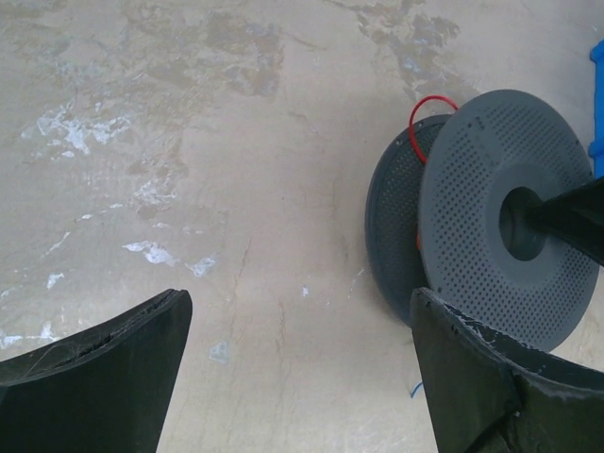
The image puts the spot at (58, 334) at a depth of 29.9 cm.
The actual distance between the spot at (159, 168) and the spot at (29, 154) is close to 9.4 cm.
Looking at the spot at (495, 340) and the spot at (159, 168), the one further back is the spot at (159, 168).
Seen from the camera, the spot at (29, 154) lies at a depth of 32.0 cm.
The 3D distance between the spot at (495, 340) and the spot at (98, 233) comes to 30.4 cm.
From the viewpoint of this photo, the spot at (205, 271) is 33.3 cm away.
The distance from the camera to the spot at (98, 233) is 31.9 cm.
The depth of the spot at (510, 359) is 8.3 cm.
